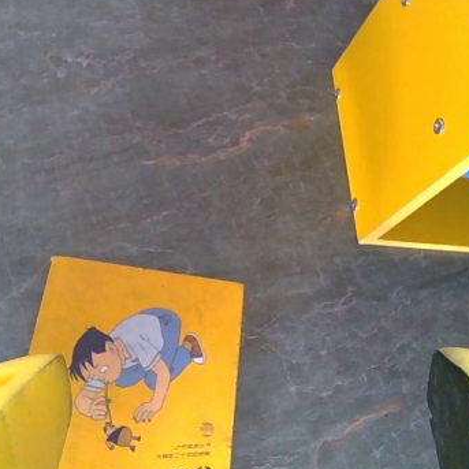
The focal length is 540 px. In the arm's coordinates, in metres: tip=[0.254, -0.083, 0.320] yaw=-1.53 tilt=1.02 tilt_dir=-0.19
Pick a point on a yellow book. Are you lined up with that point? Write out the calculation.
Yellow book: at (145, 338)
Spot straight below the gripper: (96, 458)
Error right in the picture ≈ 0.025 m
Error up in the picture ≈ 0.077 m
Picture right, in the arm's axes = (cos(yaw), sin(yaw)) = (cos(-1.53), sin(-1.53)) = (0.041, -0.999)
Picture up, in the arm's axes = (-sin(yaw), cos(yaw)) = (0.999, 0.041)
Move = error right · picture right + error up · picture up = 0.025 · (0.041, -0.999) + 0.077 · (0.999, 0.041) = (0.078, -0.022) m
Goal = tip + move = (0.254, -0.083) + (0.078, -0.022) = (0.332, -0.105) m
Length of the move = √(0.078² + (-0.022)²) = 0.081 m
Lined up (within 0.02 m)? 0.081 ≥ 0.02, so no
